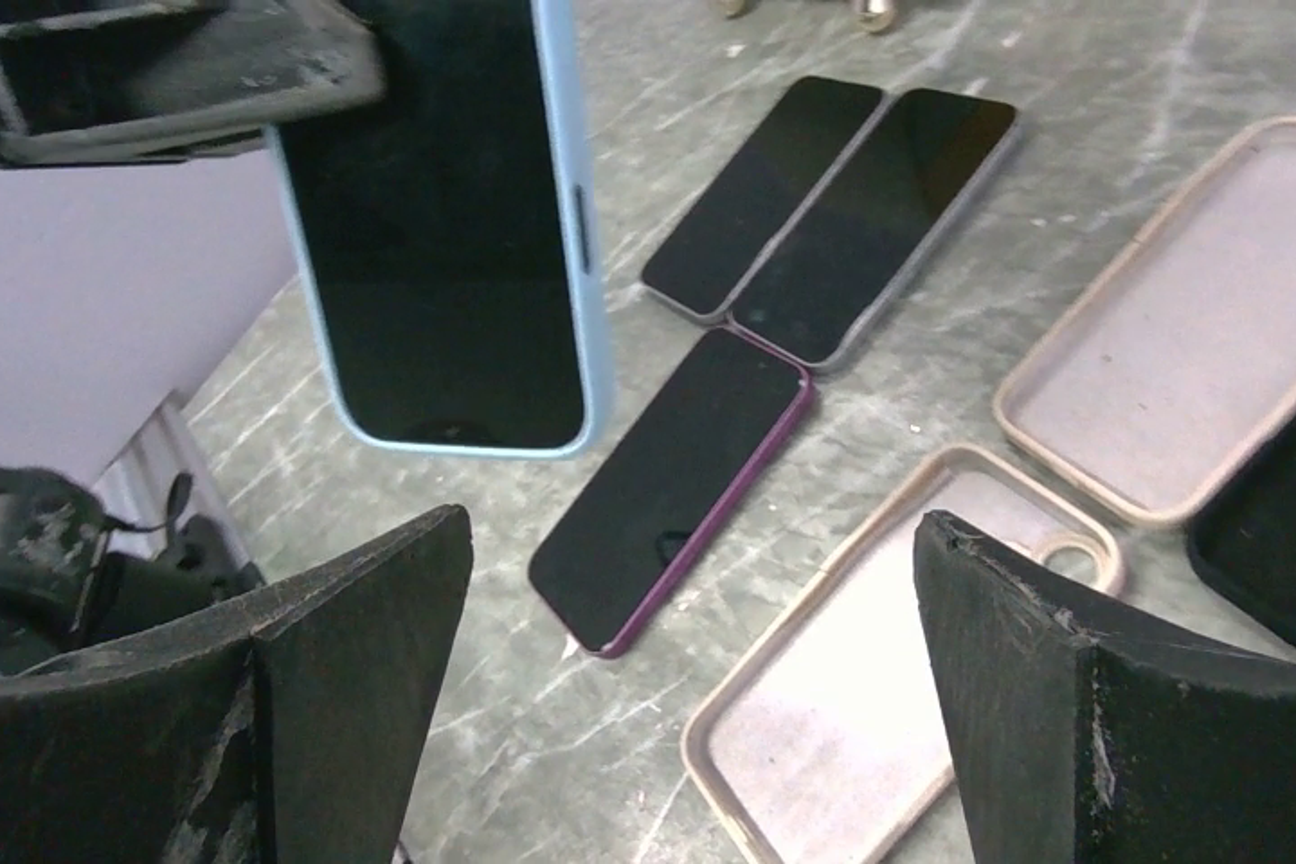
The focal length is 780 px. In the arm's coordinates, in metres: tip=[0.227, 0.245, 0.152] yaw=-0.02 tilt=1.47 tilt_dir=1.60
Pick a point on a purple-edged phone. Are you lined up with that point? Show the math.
Purple-edged phone: at (654, 504)
Spot straight below the gripper: (921, 697)
Error right in the picture ≈ -0.101 m
Error up in the picture ≈ 0.092 m
Picture right, in the arm's axes = (cos(yaw), sin(yaw)) = (cos(-0.02), sin(-0.02)) = (1.000, -0.020)
Picture up, in the arm's axes = (-sin(yaw), cos(yaw)) = (0.020, 1.000)
Move = error right * picture right + error up * picture up = -0.101 * (1.000, -0.020) + 0.092 * (0.020, 1.000) = (-0.099, 0.094) m
Goal = tip + move = (0.227, 0.245) + (-0.099, 0.094) = (0.128, 0.339) m
Length of the move = sqrt((-0.099)^2 + 0.094^2) = 0.137 m
Lined up (within 0.02 m)? 0.137 >= 0.02, so no
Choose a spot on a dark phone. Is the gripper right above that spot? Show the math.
Dark phone: at (701, 261)
Spot straight below the gripper: (921, 697)
Error right in the picture ≈ -0.077 m
Error up in the picture ≈ 0.222 m
Picture right, in the arm's axes = (cos(yaw), sin(yaw)) = (cos(-0.02), sin(-0.02)) = (1.000, -0.020)
Picture up, in the arm's axes = (-sin(yaw), cos(yaw)) = (0.020, 1.000)
Move = error right * picture right + error up * picture up = -0.077 * (1.000, -0.020) + 0.222 * (0.020, 1.000) = (-0.073, 0.224) m
Goal = tip + move = (0.227, 0.245) + (-0.073, 0.224) = (0.154, 0.469) m
Length of the move = sqrt((-0.073)^2 + 0.224^2) = 0.236 m
Lined up (within 0.02 m)? 0.236 >= 0.02, so no
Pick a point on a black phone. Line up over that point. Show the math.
Black phone: at (845, 260)
Spot straight below the gripper: (921, 697)
Error right in the picture ≈ -0.004 m
Error up in the picture ≈ 0.189 m
Picture right, in the arm's axes = (cos(yaw), sin(yaw)) = (cos(-0.02), sin(-0.02)) = (1.000, -0.020)
Picture up, in the arm's axes = (-sin(yaw), cos(yaw)) = (0.020, 1.000)
Move = error right * picture right + error up * picture up = -0.004 * (1.000, -0.020) + 0.189 * (0.020, 1.000) = (0.000, 0.189) m
Goal = tip + move = (0.227, 0.245) + (0.000, 0.189) = (0.227, 0.434) m
Length of the move = sqrt(0.000^2 + 0.189^2) = 0.189 m
Lined up to begin with (within 0.02 m)? 0.189 >= 0.02, so no
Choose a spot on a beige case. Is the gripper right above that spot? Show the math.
Beige case: at (1210, 328)
Spot straight below the gripper: (921, 697)
Error right in the picture ≈ 0.115 m
Error up in the picture ≈ 0.103 m
Picture right, in the arm's axes = (cos(yaw), sin(yaw)) = (cos(-0.02), sin(-0.02)) = (1.000, -0.020)
Picture up, in the arm's axes = (-sin(yaw), cos(yaw)) = (0.020, 1.000)
Move = error right * picture right + error up * picture up = 0.115 * (1.000, -0.020) + 0.103 * (0.020, 1.000) = (0.117, 0.101) m
Goal = tip + move = (0.227, 0.245) + (0.117, 0.101) = (0.344, 0.346) m
Length of the move = sqrt(0.117^2 + 0.101^2) = 0.155 m
Lined up (within 0.02 m)? 0.155 >= 0.02, so no
